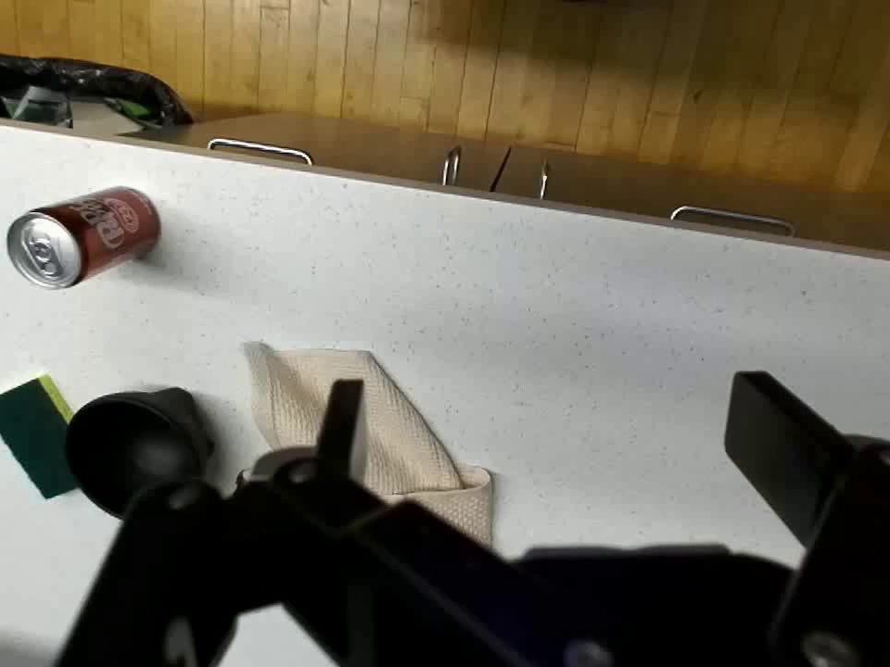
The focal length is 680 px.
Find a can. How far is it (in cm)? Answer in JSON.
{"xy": [74, 237], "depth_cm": 45.7}
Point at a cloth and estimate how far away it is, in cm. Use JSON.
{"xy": [412, 473], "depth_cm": 58.2}
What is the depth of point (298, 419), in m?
0.56
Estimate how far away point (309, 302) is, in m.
0.55
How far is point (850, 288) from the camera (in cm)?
48.0
